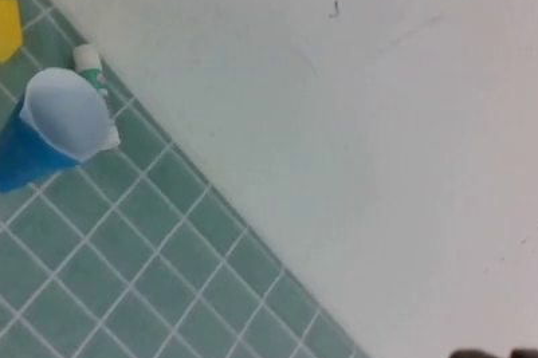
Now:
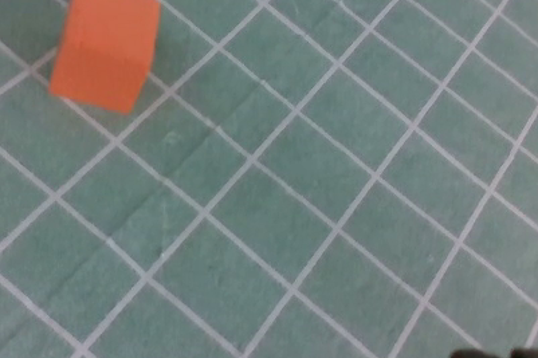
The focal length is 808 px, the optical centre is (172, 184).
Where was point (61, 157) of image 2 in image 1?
out of view
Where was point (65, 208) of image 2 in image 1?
out of view
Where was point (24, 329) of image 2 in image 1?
out of view
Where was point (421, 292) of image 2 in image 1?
out of view
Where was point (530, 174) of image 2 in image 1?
out of view
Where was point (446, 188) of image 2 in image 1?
out of view
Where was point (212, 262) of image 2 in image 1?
out of view
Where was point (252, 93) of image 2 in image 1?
out of view
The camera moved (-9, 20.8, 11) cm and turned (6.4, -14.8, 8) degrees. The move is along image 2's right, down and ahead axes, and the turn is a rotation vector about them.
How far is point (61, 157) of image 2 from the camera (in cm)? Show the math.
Match in image 1: out of view, so can't triangulate
Depth by eye: about 33.4 cm
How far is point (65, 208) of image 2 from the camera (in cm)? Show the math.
Match in image 1: out of view, so can't triangulate
Depth by eye: about 32.3 cm
